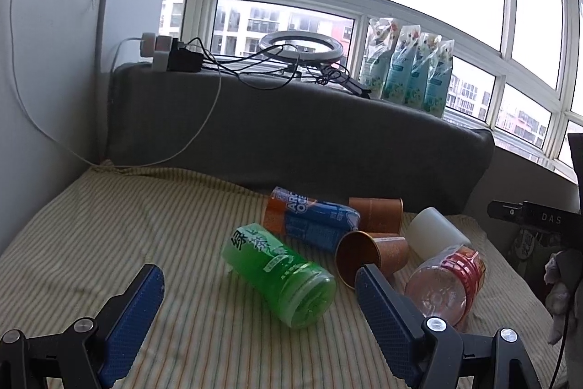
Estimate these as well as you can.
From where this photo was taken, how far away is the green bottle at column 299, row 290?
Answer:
It's roughly 22.8 cm from the lens.
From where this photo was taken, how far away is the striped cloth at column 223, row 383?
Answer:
It's roughly 19.0 cm from the lens.
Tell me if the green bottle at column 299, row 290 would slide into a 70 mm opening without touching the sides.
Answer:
Yes
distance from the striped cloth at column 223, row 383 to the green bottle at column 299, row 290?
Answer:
10.4 cm
